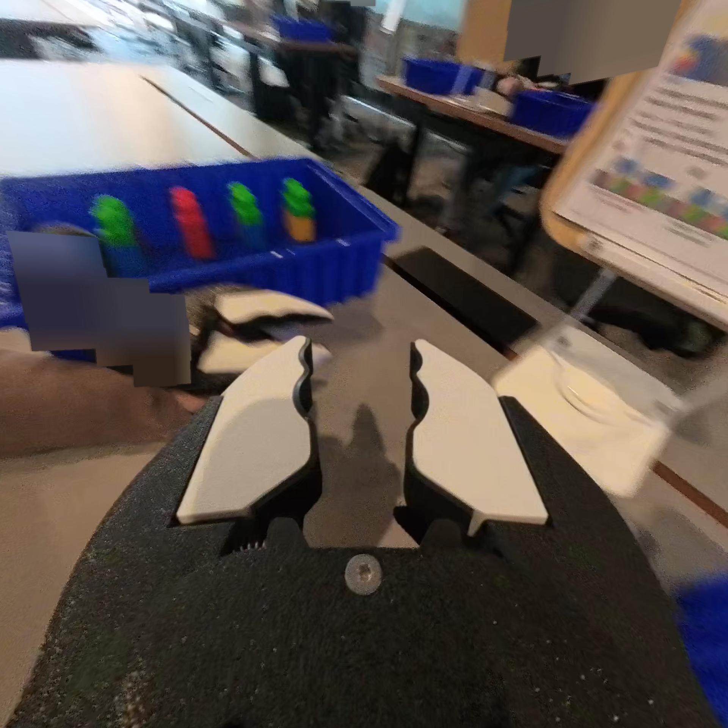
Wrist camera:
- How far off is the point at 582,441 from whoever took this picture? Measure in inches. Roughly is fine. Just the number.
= 14
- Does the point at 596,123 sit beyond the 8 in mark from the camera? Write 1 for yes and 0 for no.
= 1
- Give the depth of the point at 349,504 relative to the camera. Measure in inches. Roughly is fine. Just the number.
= 11
